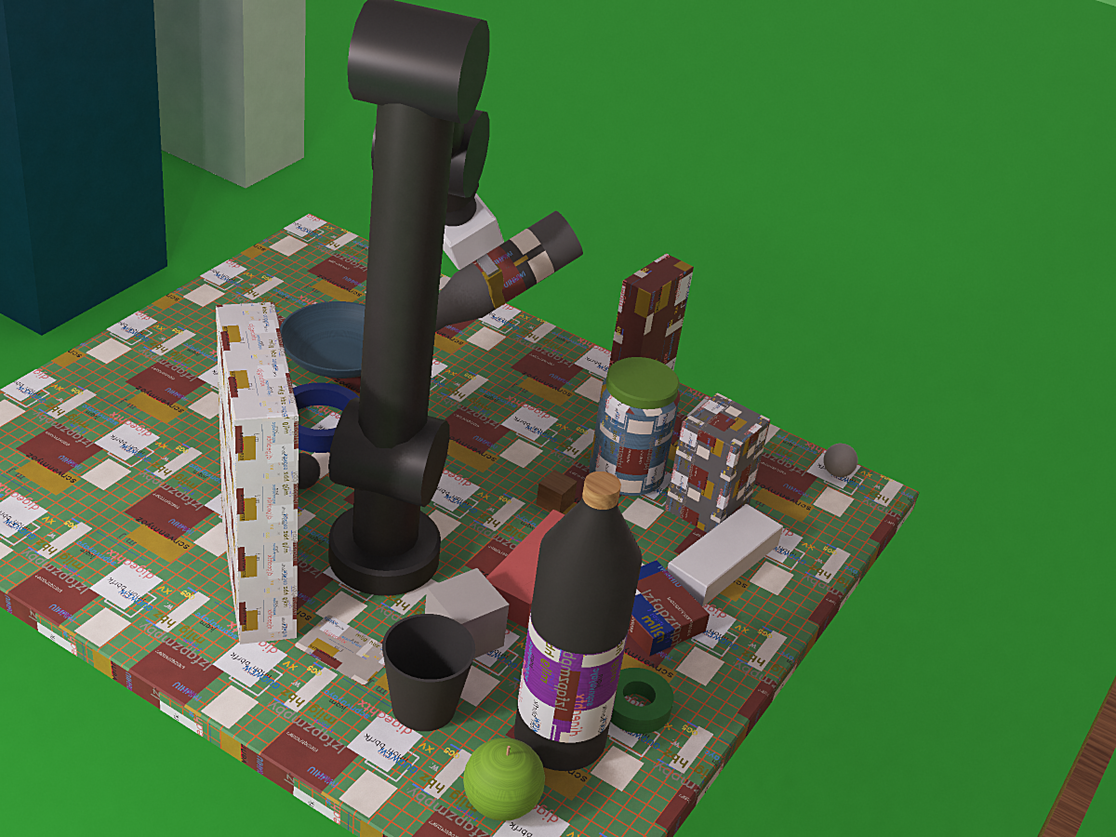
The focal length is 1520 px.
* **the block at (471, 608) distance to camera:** 1.47 meters
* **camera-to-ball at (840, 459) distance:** 1.77 meters
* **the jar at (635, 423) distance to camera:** 1.65 meters
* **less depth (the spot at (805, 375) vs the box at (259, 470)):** the box at (259, 470)
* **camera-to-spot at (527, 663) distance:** 1.36 meters
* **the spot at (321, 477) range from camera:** 1.69 meters
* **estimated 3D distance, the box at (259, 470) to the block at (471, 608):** 0.26 meters
